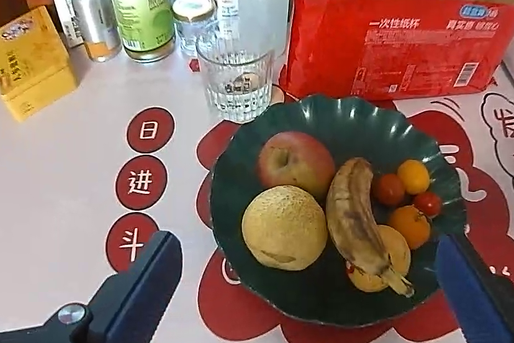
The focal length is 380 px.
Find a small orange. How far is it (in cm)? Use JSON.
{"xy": [408, 221], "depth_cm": 31.4}
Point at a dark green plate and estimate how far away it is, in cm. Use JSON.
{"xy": [353, 128], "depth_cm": 40.3}
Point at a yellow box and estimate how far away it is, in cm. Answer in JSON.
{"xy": [35, 76], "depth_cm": 36.8}
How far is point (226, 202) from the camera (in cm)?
32.6
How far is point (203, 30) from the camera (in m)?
0.444
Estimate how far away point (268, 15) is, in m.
0.406
